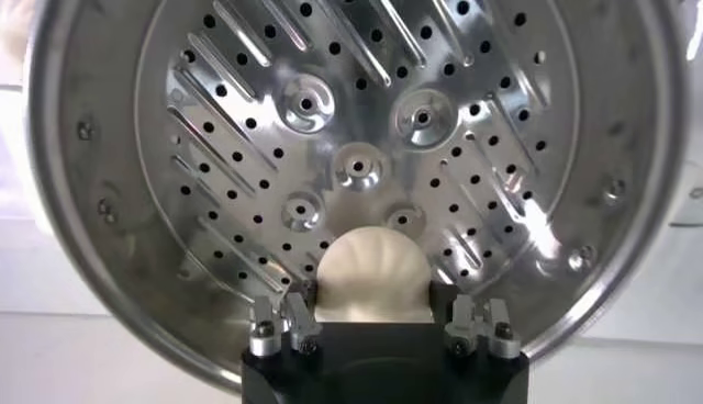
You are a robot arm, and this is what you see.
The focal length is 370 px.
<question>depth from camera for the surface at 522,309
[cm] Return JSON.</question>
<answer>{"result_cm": 24.2}</answer>
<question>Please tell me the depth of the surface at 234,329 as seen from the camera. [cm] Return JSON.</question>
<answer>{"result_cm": 25.3}</answer>
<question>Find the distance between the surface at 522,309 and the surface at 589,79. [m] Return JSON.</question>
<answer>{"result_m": 0.147}</answer>
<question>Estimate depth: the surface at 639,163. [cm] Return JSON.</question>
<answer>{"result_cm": 17.9}</answer>
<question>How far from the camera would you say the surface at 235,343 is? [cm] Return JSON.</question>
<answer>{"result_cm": 24.5}</answer>
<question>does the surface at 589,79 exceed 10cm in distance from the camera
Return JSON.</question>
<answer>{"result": true}</answer>
